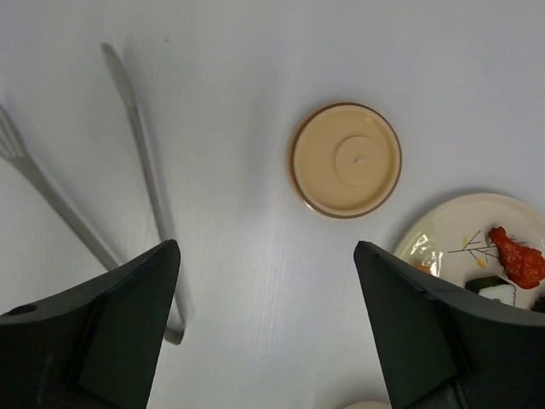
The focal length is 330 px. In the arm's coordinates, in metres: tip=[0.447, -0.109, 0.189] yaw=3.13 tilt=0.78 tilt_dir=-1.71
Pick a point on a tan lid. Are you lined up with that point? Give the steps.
Tan lid: pixel (345, 152)
Going straight down, the gripper lands at: (248, 209)
Error right in the picture ≈ 0.092 m
Error up in the picture ≈ 0.056 m
Picture right, in the arm's axes = (cos(yaw), sin(yaw)) = (cos(3.13), sin(3.13)) = (-1.000, 0.012)
Picture up, in the arm's axes = (-sin(yaw), cos(yaw)) = (-0.012, -1.000)
Move = error right × picture right + error up × picture up = 0.092 × (-1.000, 0.012) + 0.056 × (-0.012, -1.000) = (-0.093, -0.055) m
Target = tip + move = (0.447, -0.109) + (-0.093, -0.055) = (0.354, -0.164) m
Distance to move = √((-0.093)² + (-0.055)²) = 0.108 m
Lined up (within 0.02 m)? 0.108 ≥ 0.02, so no
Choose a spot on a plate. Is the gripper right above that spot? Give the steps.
Plate: pixel (445, 240)
Going straight down, the gripper lands at: (248, 209)
Error right in the picture ≈ 0.205 m
Error up in the picture ≈ -0.032 m
Picture right, in the arm's axes = (cos(yaw), sin(yaw)) = (cos(3.13), sin(3.13)) = (-1.000, 0.012)
Picture up, in the arm's axes = (-sin(yaw), cos(yaw)) = (-0.012, -1.000)
Move = error right × picture right + error up × picture up = 0.205 × (-1.000, 0.012) + (-0.032) × (-0.012, -1.000) = (-0.205, 0.034) m
Target = tip + move = (0.447, -0.109) + (-0.205, 0.034) = (0.242, -0.075) m
Distance to move = √((-0.205)² + 0.034²) = 0.208 m
Lined up (within 0.02 m)? 0.208 ≥ 0.02, so no
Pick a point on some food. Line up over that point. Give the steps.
Food: pixel (492, 287)
Going straight down, the gripper lands at: (248, 209)
Error right in the picture ≈ 0.243 m
Error up in the picture ≈ -0.075 m
Picture right, in the arm's axes = (cos(yaw), sin(yaw)) = (cos(3.13), sin(3.13)) = (-1.000, 0.012)
Picture up, in the arm's axes = (-sin(yaw), cos(yaw)) = (-0.012, -1.000)
Move = error right × picture right + error up × picture up = 0.243 × (-1.000, 0.012) + (-0.075) × (-0.012, -1.000) = (-0.242, 0.078) m
Target = tip + move = (0.447, -0.109) + (-0.242, 0.078) = (0.205, -0.031) m
Distance to move = √((-0.242)² + 0.078²) = 0.254 m
Lined up already (within 0.02 m)? 0.254 ≥ 0.02, so no
